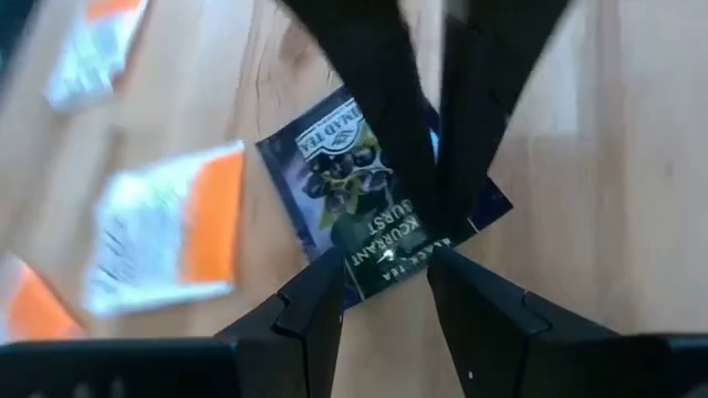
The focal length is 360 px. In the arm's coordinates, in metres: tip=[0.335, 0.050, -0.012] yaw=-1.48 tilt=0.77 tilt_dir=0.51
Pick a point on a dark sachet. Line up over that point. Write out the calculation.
Dark sachet: pixel (347, 205)
Spot straight below the gripper: (394, 261)
Error right in the image ≈ -0.012 m
Error up in the image ≈ 0.017 m
Image right, in the arm's axes = (cos(yaw), sin(yaw)) = (cos(-1.48), sin(-1.48)) = (0.091, -0.996)
Image up, in the arm's axes = (-sin(yaw), cos(yaw)) = (0.996, 0.091)
Move = error right × image right + error up × image up = -0.012 × (0.091, -0.996) + 0.017 × (0.996, 0.091) = (0.016, 0.013) m
New position = tip + move = (0.335, 0.050) + (0.016, 0.013) = (0.351, 0.063) m
Length of the move = √(0.016² + 0.013²) = 0.021 m
Lined up already (within 0.02 m)? 0.021 ≥ 0.02, so no
